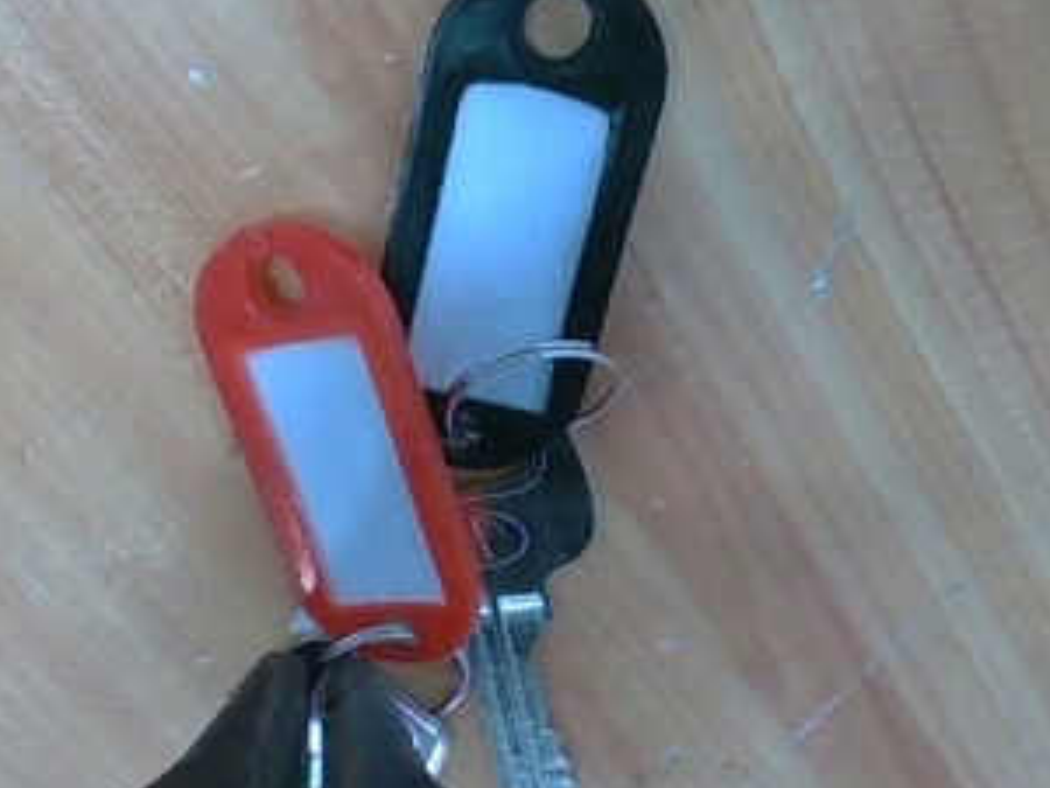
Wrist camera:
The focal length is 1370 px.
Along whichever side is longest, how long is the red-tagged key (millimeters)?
Estimated 47 mm.

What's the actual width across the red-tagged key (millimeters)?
Somewhere near 18 mm.

